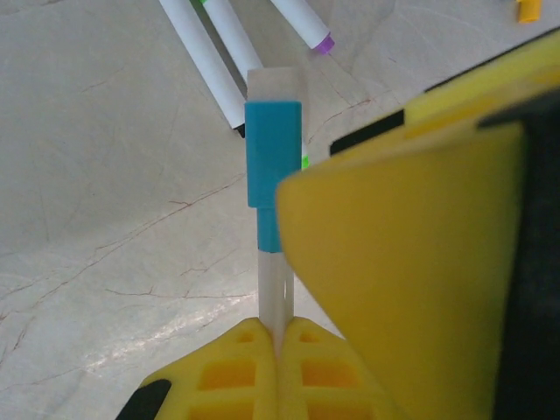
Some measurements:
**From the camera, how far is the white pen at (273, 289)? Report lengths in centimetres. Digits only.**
8.3

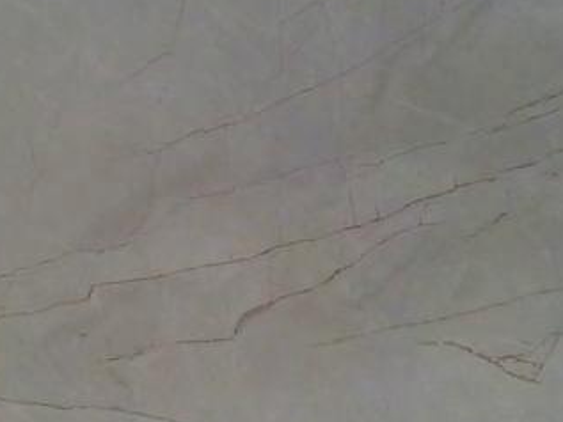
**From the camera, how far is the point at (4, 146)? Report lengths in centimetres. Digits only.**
15.2

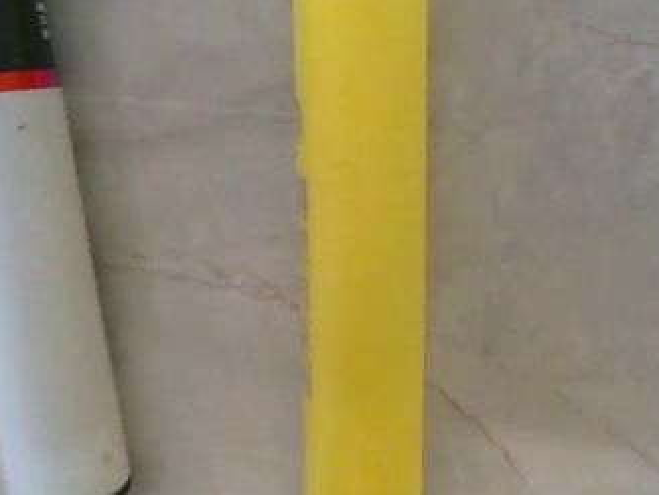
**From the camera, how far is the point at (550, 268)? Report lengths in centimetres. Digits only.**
9.8

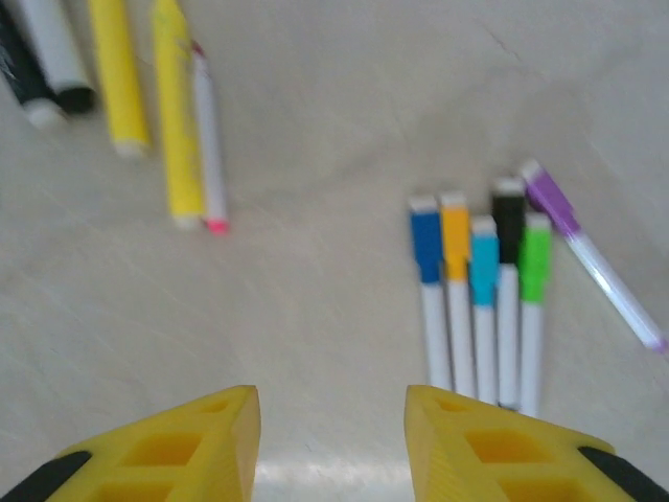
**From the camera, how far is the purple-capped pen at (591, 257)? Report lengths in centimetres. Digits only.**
19.5

